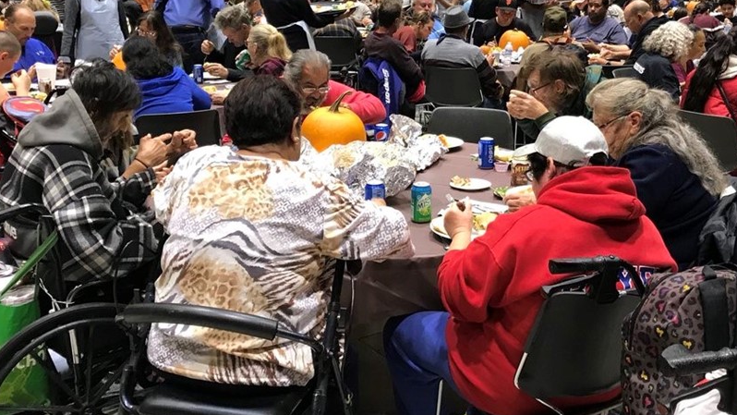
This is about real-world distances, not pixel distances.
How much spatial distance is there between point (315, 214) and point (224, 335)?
35cm

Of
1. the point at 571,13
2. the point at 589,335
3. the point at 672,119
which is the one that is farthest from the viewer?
the point at 571,13

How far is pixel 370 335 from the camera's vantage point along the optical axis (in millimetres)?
2723

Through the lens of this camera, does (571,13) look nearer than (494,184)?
No

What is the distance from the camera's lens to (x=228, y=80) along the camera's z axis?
5.93 m

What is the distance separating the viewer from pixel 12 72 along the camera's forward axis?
550 cm

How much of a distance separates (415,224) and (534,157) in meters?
0.56

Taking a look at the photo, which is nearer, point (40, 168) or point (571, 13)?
point (40, 168)

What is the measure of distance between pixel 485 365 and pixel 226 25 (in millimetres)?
4426

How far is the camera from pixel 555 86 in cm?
363

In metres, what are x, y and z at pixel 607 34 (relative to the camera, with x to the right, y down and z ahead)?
(2.11, -1.52, 7.20)

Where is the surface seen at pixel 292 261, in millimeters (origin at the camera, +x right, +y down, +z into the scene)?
(-180, 128, 1994)

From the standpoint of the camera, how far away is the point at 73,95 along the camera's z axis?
2.59 m

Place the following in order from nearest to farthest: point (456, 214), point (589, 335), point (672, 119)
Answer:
1. point (589, 335)
2. point (456, 214)
3. point (672, 119)

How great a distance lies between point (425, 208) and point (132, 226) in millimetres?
899

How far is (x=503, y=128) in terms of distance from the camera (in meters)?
4.01

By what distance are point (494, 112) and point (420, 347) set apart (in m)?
1.92

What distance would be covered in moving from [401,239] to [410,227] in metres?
0.51

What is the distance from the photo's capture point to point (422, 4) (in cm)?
765

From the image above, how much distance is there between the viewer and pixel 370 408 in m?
2.86

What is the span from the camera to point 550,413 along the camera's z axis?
2.10 metres

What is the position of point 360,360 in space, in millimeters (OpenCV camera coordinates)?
(-25, 510, 2788)

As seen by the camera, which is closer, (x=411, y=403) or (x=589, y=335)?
(x=589, y=335)
